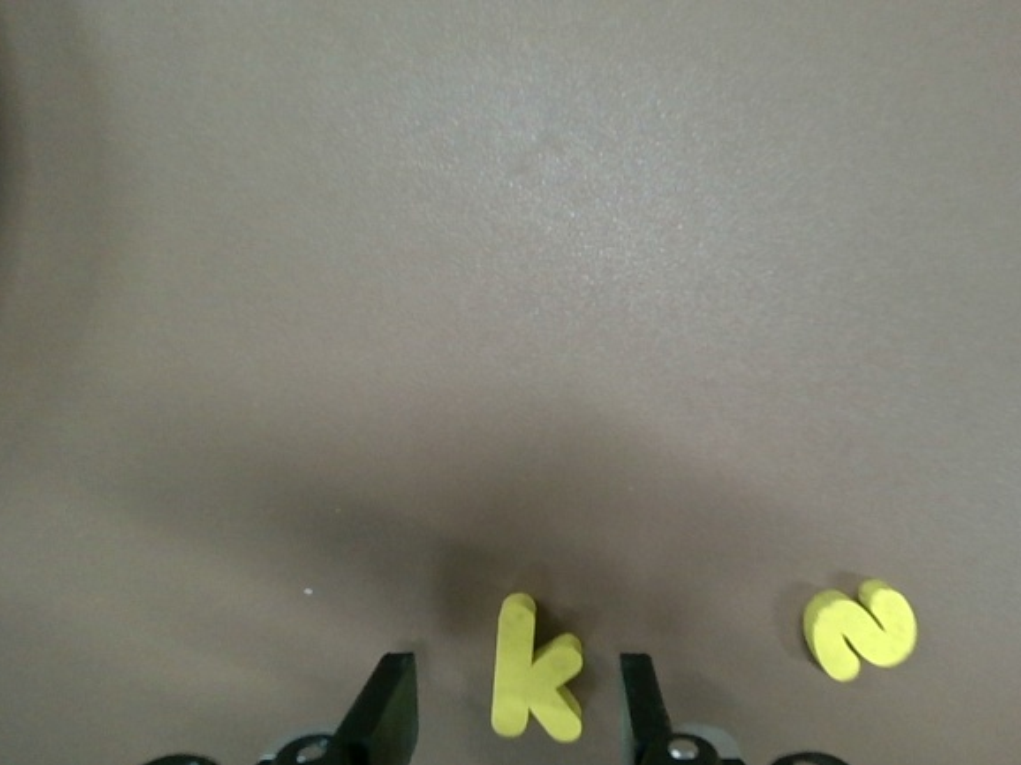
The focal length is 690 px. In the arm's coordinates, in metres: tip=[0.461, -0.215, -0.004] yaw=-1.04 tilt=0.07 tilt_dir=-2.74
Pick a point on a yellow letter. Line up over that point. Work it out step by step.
Yellow letter: pixel (530, 679)
Going straight down, the gripper lands at: (515, 690)
Error right in the picture ~ 0.004 m
Error up in the picture ~ 0.002 m
Picture right, in the arm's axes = (cos(yaw), sin(yaw)) = (cos(-1.04), sin(-1.04)) = (0.506, -0.862)
Picture up, in the arm's axes = (-sin(yaw), cos(yaw)) = (0.862, 0.506)
Move = error right * picture right + error up * picture up = 0.004 * (0.506, -0.862) + 0.002 * (0.862, 0.506) = (0.004, -0.002) m
Goal = tip + move = (0.461, -0.215) + (0.004, -0.002) = (0.465, -0.217) m
Length of the move = sqrt(0.004**2 + (-0.002)**2) = 0.004 m
Lined up before the move (within 0.02 m)? 0.004 < 0.02, so yes
